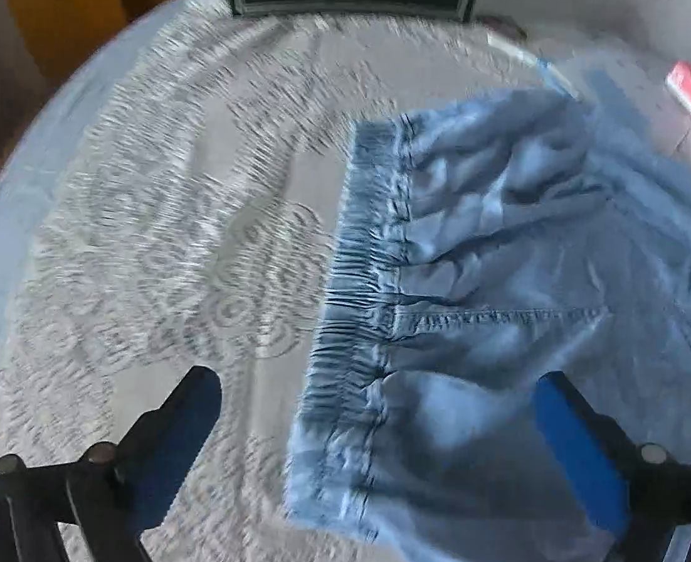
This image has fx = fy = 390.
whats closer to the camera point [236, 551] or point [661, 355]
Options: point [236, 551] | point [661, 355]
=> point [236, 551]
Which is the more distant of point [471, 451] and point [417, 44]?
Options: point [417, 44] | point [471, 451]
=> point [417, 44]
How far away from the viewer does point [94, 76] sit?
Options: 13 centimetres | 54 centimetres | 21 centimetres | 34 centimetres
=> 34 centimetres
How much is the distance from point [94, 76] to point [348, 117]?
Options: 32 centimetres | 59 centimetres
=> 32 centimetres
